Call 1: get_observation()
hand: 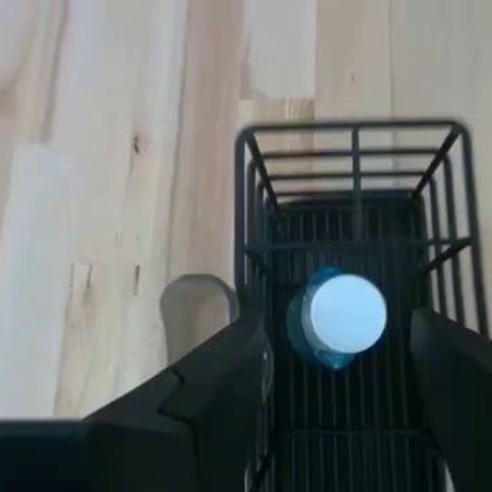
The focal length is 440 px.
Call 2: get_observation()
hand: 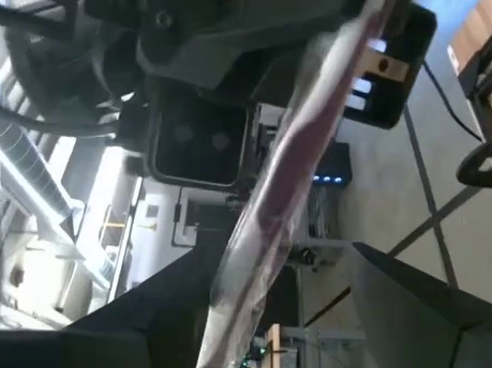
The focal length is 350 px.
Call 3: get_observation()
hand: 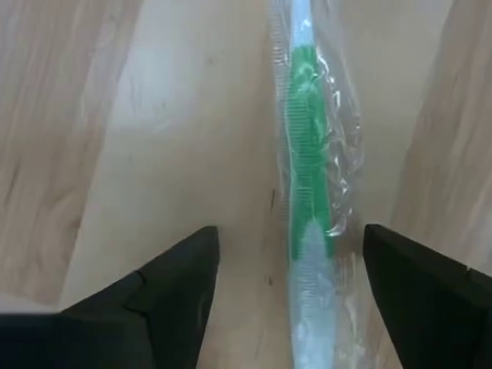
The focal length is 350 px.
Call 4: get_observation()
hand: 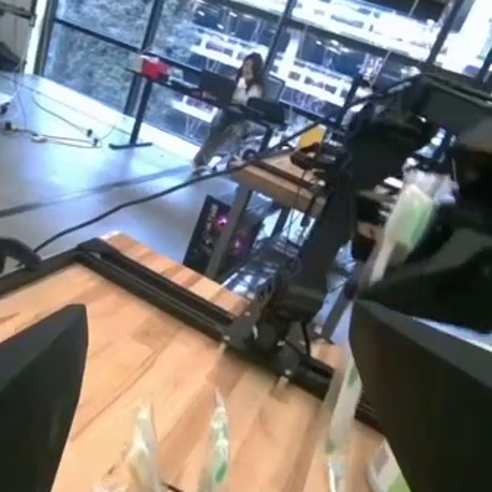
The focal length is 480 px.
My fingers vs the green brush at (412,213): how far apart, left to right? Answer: That's 0.132 metres to the right.
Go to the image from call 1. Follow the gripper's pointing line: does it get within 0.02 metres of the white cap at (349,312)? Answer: Yes.
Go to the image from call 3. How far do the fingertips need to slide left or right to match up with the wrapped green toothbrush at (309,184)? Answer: About 0.003 metres to the right.
